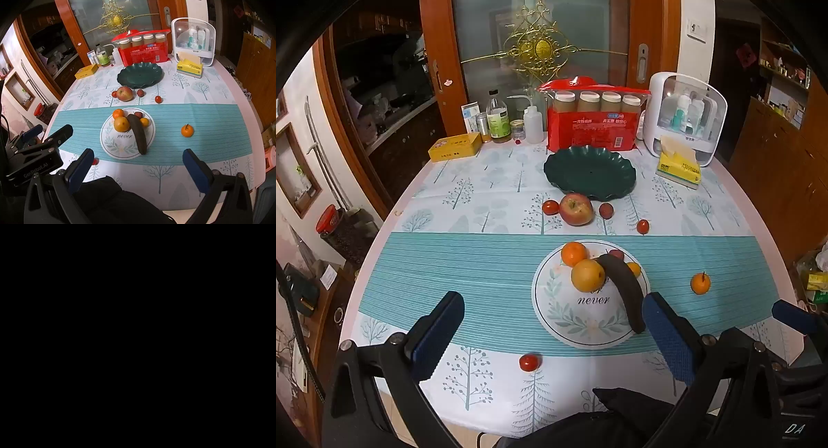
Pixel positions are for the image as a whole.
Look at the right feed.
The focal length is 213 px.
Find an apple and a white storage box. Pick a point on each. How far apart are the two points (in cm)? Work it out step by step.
Apple: pixel (577, 209), depth ≈ 40.1 cm
White storage box: pixel (686, 114), depth ≈ 52.0 cm
Gap across the image ≈ 54.1 cm
Depth gap = 52.0 − 40.1 = 11.9 cm
Distance = √(gap across the image² + depth gap²) = √(54.1² + 11.9²) = 55.4 cm
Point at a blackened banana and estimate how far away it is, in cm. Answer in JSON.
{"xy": [625, 290], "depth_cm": 30.3}
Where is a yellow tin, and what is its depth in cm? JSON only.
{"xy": [456, 147], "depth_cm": 63.1}
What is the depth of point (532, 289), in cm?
35.3
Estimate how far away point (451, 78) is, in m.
0.575
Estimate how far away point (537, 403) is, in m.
0.231
